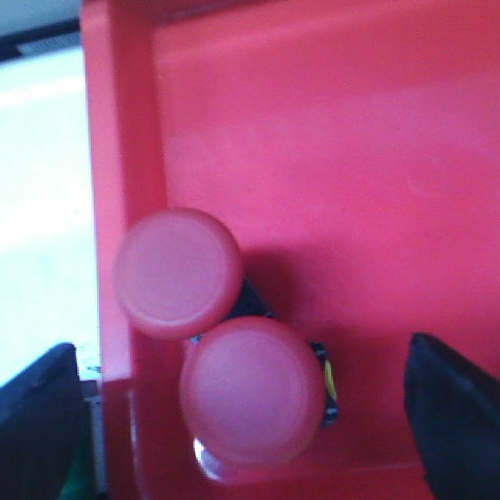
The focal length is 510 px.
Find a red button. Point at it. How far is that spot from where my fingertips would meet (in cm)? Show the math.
Where the fingertips would meet: at (253, 378), depth ≈ 11.7 cm
Red button: at (177, 270), depth ≈ 14.1 cm
Forward = object depth - fingertip depth = 14.1 - 11.7 = 2.4 cm
Right of the fingertips ≈ -2.0 cm
Down from the fingertips ≈ -2.3 cm
Total distance = √(forward² + right² + down²) = √(2.4² + (-2.0)² + (-2.3)²) = 3.9 cm
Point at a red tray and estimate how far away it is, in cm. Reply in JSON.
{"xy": [381, 148], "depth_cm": 22.3}
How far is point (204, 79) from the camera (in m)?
0.247
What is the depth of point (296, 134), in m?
0.232
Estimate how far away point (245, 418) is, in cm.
12.8
